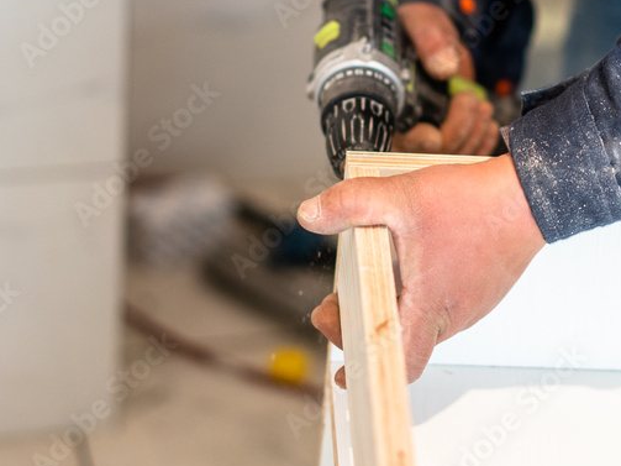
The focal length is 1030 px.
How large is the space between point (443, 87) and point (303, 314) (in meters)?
0.62

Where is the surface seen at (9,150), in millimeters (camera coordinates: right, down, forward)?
(-352, -98, 1253)

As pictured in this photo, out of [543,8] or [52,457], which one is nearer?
[52,457]

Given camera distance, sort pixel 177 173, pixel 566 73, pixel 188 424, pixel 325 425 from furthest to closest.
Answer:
pixel 177 173 → pixel 188 424 → pixel 566 73 → pixel 325 425

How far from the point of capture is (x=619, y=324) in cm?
73

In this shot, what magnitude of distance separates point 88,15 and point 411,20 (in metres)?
0.45

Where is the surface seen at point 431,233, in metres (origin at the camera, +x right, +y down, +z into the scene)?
(0.07, 0.00, 0.62)

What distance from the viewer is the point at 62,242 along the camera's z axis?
4.38 feet

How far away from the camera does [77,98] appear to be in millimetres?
1233

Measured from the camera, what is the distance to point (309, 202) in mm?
617

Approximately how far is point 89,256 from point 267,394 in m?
0.35

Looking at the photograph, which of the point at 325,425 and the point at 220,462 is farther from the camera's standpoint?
the point at 220,462

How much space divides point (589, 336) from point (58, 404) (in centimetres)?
92

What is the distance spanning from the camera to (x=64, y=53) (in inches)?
47.3

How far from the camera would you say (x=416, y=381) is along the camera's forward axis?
2.41 ft

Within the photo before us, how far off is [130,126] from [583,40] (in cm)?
87

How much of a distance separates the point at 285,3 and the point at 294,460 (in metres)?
0.74

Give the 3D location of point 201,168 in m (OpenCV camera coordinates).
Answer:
(-0.19, -0.11, 1.84)

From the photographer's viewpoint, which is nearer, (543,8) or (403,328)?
(403,328)

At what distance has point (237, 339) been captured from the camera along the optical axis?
5.24ft

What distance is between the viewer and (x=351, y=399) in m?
0.59

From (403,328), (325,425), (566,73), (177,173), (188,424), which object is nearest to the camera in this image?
(403,328)

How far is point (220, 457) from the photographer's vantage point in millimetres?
1441
